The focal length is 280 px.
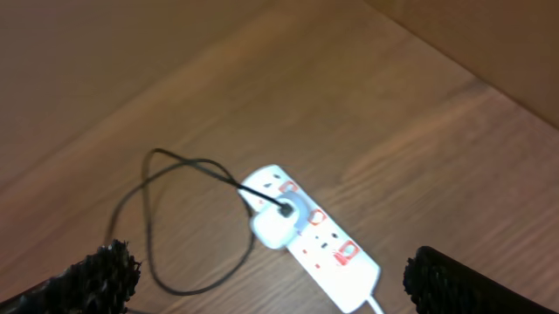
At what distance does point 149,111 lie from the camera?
0.528m

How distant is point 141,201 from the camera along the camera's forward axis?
1.491ft

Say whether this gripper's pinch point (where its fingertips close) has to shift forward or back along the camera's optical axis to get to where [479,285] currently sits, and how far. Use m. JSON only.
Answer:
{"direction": "back", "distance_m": 0.028}

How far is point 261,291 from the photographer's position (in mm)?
358

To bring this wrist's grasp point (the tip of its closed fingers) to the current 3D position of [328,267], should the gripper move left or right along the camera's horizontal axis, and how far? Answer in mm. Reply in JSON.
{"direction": "right", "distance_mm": 60}

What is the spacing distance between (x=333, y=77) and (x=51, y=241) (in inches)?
21.15

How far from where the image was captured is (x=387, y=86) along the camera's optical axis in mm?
430

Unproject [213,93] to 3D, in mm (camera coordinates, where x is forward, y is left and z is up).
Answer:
(508, 113, 112)

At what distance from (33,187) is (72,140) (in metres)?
0.111

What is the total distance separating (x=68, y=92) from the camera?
0.464m

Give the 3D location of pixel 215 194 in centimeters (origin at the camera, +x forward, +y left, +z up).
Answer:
(42.7, 9.3, -5.9)

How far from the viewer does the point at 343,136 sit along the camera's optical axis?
1.363ft

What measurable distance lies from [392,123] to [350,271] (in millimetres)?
214

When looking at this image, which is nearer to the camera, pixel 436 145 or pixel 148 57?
pixel 436 145

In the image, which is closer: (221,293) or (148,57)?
(221,293)

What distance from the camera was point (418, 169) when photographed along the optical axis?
0.372 m

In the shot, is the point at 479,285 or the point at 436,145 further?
the point at 436,145

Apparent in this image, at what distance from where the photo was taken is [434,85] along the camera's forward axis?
1.355 feet

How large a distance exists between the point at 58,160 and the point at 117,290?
0.578m

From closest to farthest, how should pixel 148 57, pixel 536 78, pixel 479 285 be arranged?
pixel 479 285
pixel 536 78
pixel 148 57

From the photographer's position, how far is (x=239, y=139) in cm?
45.6

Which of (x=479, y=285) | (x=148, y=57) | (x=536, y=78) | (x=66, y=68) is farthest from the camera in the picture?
(x=148, y=57)

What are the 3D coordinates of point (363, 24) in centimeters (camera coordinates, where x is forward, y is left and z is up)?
(48.9, -15.1, 22.8)

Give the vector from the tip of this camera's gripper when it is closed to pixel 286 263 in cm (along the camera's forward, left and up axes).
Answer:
(26.9, -1.3, -10.4)

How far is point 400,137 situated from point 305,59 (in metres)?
0.210

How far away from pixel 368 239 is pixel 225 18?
17.69 inches

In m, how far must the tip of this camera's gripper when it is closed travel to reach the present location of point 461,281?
0.053
